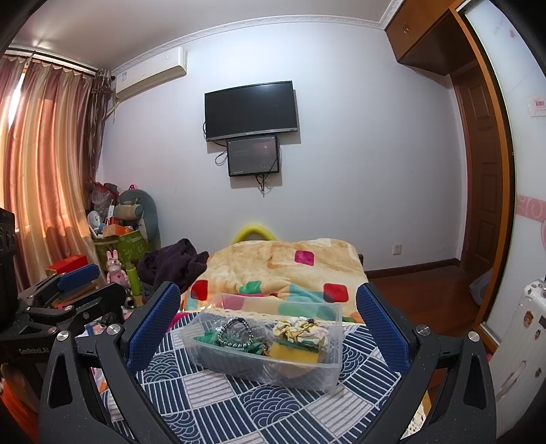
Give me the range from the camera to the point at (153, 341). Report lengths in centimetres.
8.1
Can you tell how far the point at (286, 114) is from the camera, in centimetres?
144.5
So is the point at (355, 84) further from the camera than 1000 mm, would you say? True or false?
True.
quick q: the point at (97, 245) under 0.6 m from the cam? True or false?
False.
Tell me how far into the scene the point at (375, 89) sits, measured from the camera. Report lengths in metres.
1.357
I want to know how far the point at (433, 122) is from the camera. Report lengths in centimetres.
133.4
